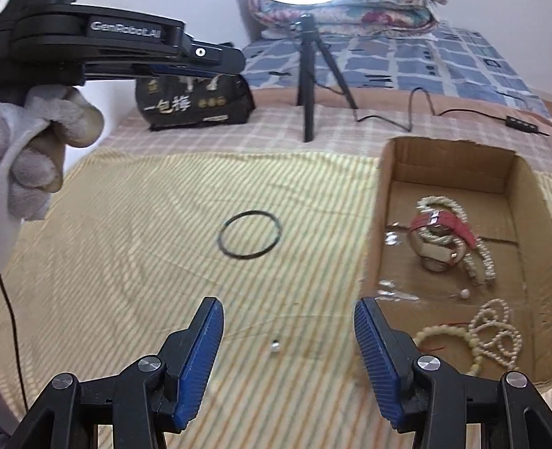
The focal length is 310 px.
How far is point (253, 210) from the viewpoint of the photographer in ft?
1.205

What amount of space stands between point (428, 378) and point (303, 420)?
0.175m

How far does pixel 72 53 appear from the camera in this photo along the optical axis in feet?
0.339

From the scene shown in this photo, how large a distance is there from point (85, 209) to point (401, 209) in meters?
0.466

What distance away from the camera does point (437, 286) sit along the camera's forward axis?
249mm

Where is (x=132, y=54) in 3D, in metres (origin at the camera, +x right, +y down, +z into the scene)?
(-0.070, -0.082, 0.122)

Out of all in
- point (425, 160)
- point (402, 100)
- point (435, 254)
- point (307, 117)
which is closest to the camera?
point (435, 254)

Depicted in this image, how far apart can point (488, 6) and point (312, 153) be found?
1.479 metres

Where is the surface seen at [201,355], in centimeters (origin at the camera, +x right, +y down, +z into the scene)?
(-2.1, 3.6, 8.0)

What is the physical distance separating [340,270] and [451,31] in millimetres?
1404

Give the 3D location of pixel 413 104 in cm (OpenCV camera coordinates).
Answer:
(25.2, -22.2, 50.1)

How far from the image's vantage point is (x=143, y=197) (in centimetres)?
43.0

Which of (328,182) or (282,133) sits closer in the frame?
(328,182)

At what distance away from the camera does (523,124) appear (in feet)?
1.329

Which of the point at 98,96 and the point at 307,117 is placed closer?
the point at 307,117

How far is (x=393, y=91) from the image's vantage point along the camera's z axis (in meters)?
0.546

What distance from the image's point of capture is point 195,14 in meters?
0.812

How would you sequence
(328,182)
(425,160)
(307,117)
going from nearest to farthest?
(425,160)
(328,182)
(307,117)

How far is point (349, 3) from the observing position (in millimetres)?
908

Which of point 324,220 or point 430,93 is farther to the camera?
point 430,93

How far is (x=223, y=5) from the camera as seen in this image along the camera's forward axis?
0.925 meters

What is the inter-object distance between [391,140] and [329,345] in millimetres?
222

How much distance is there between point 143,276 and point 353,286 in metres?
0.229
